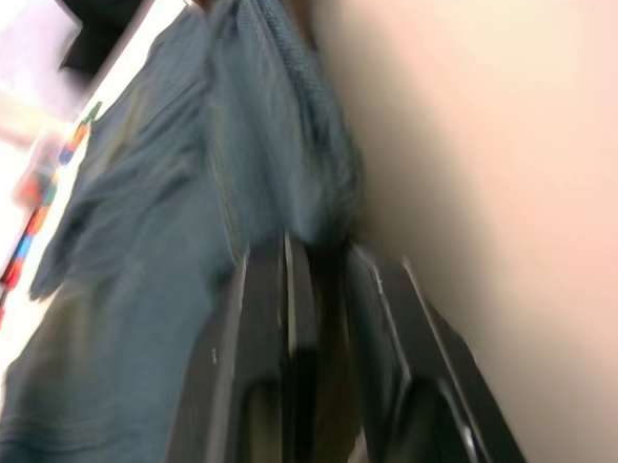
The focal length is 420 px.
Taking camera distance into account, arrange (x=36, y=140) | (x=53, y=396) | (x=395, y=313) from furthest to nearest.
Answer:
1. (x=36, y=140)
2. (x=53, y=396)
3. (x=395, y=313)

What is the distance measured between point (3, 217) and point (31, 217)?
0.221 feet

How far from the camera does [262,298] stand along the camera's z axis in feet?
0.216

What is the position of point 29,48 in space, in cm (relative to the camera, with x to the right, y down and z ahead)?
(-60.6, -39.7, 85.3)

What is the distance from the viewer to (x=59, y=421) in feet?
0.719

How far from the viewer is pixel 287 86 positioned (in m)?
0.102

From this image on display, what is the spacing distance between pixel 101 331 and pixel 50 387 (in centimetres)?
4.6

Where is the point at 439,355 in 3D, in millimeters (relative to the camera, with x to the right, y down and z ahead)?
(19, 18, 62)

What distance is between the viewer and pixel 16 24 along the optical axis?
2.817ft

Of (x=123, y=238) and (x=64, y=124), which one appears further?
(x=64, y=124)

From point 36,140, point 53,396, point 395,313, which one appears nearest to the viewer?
point 395,313

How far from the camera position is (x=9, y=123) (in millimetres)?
748

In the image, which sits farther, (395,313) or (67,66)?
(67,66)

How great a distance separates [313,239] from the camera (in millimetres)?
85

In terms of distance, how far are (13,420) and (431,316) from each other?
0.271 metres

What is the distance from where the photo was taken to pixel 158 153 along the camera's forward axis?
0.931 feet

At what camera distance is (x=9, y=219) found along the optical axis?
0.684m

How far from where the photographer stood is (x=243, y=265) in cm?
7.4

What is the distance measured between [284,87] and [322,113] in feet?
0.048

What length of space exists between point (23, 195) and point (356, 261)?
82.8 centimetres

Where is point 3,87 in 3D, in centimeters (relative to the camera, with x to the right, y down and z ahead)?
(-55.8, -26.3, 71.7)

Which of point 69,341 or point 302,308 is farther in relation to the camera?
point 69,341

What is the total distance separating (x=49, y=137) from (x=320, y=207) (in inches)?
31.18
